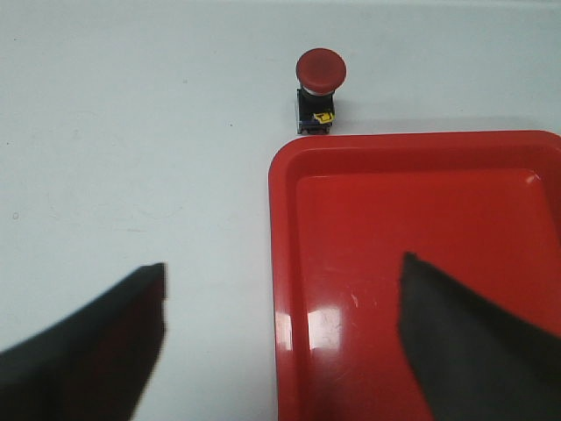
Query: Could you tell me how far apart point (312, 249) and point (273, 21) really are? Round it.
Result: 24 cm
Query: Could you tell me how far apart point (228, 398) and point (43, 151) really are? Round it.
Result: 26 cm
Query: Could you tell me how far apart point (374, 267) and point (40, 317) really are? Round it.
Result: 26 cm
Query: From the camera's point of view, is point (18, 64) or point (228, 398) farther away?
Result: point (18, 64)
